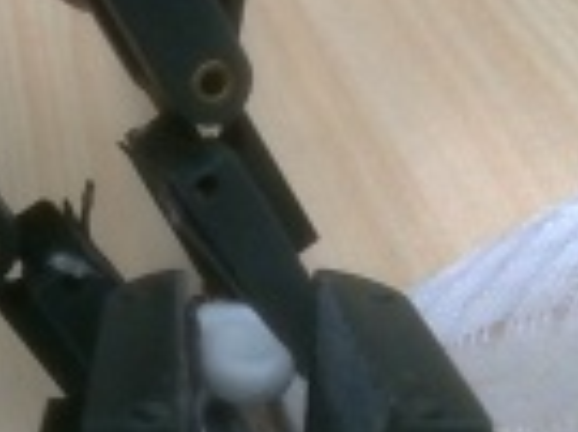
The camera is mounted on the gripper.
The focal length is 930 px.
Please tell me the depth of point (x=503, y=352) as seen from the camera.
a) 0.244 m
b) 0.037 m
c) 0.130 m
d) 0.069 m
c
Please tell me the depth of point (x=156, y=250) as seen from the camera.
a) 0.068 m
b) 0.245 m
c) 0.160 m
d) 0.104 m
c
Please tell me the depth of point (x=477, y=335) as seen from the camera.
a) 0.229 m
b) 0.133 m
b
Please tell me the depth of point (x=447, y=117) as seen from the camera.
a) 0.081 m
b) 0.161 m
b
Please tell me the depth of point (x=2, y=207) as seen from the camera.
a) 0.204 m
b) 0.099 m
b
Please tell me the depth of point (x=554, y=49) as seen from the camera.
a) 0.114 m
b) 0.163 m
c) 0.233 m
b
